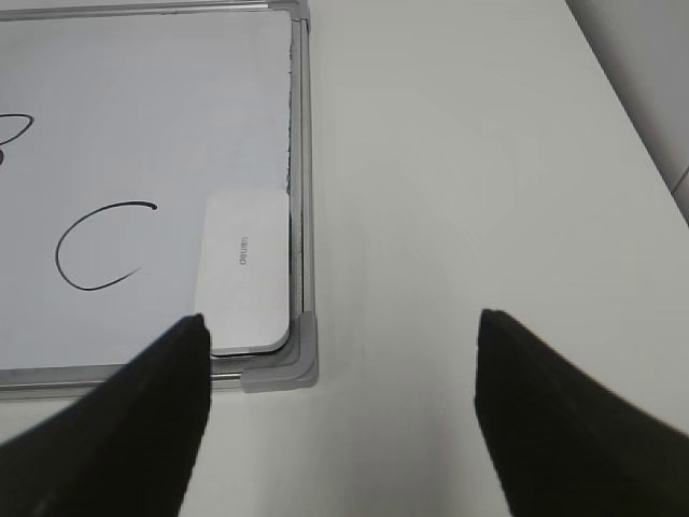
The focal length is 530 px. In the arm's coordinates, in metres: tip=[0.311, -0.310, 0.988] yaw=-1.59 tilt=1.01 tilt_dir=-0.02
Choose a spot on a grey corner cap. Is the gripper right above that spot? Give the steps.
Grey corner cap: at (297, 372)
Spot straight below the gripper: (333, 494)
Gap right in the image ≈ -0.022 m
Gap up in the image ≈ 0.070 m
Image right, in the arm's axes = (cos(yaw), sin(yaw)) = (cos(-1.59), sin(-1.59)) = (-0.019, -1.000)
Image up, in the arm's axes = (-sin(yaw), cos(yaw)) = (1.000, -0.019)
Move = gap right × image right + gap up × image up = -0.022 × (-0.019, -1.000) + 0.070 × (1.000, -0.019) = (0.070, 0.021) m
Target = tip + move = (0.311, -0.310) + (0.070, 0.021) = (0.381, -0.289) m
Length of the move = √(0.070² + 0.021²) = 0.073 m
Lined up (within 0.02 m)? 0.073 ≥ 0.02, so no
